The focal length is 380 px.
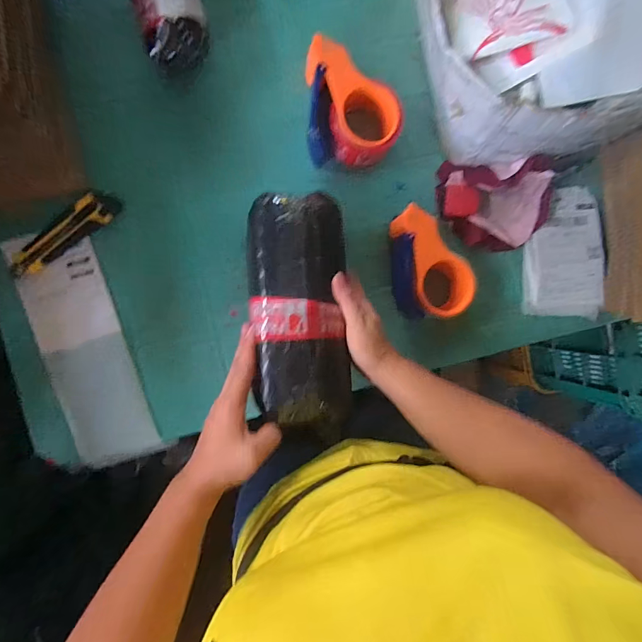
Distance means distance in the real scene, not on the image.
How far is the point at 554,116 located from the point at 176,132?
0.466 meters

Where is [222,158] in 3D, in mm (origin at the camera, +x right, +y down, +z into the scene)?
(-135, -224, 532)

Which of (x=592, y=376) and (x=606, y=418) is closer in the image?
(x=592, y=376)

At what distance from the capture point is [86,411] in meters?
0.512

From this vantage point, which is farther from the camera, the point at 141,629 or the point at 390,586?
the point at 141,629

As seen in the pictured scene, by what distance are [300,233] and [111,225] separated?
0.274m

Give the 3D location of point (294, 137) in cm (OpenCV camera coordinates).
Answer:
(-3.7, -26.2, 54.9)

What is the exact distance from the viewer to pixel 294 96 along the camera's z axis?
21.41 inches

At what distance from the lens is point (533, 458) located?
0.340 meters

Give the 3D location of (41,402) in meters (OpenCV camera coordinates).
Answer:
(-0.372, 0.108, 0.511)

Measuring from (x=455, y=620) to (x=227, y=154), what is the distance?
21.55 inches

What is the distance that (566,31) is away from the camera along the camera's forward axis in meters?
0.418

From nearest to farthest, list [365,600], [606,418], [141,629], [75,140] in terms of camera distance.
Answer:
[365,600] → [141,629] → [75,140] → [606,418]

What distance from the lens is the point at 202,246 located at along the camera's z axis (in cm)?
52.4

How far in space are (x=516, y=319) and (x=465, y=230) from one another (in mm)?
157

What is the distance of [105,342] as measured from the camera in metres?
0.505

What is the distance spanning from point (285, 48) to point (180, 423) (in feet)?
1.763

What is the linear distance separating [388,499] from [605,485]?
0.175m

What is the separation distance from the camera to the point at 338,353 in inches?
16.26

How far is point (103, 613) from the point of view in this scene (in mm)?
302

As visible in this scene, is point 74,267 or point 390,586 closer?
point 390,586

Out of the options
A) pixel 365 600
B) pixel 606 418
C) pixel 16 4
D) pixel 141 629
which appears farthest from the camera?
pixel 606 418

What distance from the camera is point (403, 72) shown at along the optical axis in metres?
0.564
